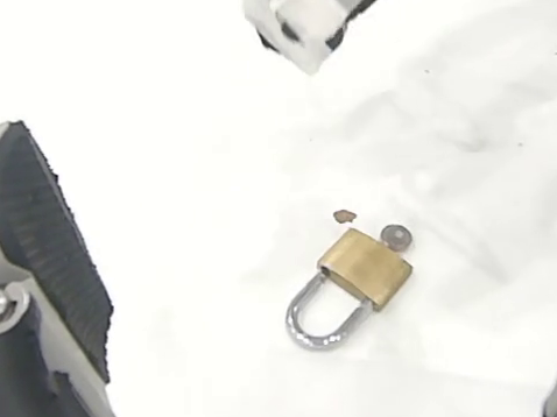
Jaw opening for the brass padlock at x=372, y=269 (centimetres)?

4.2 cm

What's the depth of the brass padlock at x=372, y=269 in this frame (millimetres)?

313 mm

